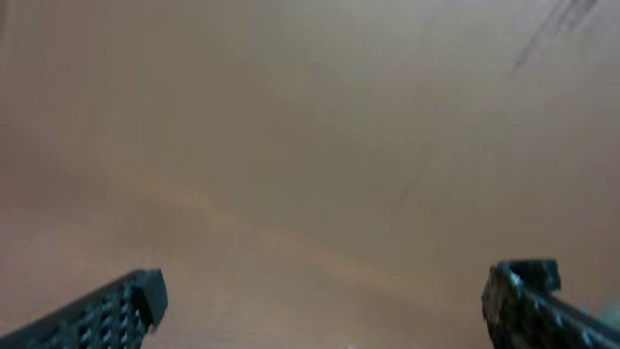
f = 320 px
Question: Can you tell how far point [105, 165] is from the camera?
a) 31.7 cm
b) 52.5 cm
Answer: b

Question: Estimate the camera's range to point [119, 307].
a) 7.4 cm
b) 13.4 cm
Answer: a

Question: I'd like the distance from the camera to point [81, 89].
a) 13.4 cm
b) 26.0 cm
c) 50.3 cm
d) 97.3 cm
Answer: c

Question: Would point [280, 332] be more than 18 cm from the camera in this shot?
a) No
b) Yes
Answer: b

Question: How far away from the viewer does point [526, 76] sit?
a) 20.0 cm
b) 13.4 cm
c) 44.7 cm
d) 29.9 cm
Answer: c

Question: How far off is point [472, 176] from whoever took this picture?
a) 126.1 cm
b) 50.2 cm
c) 79.5 cm
d) 199.8 cm
Answer: b

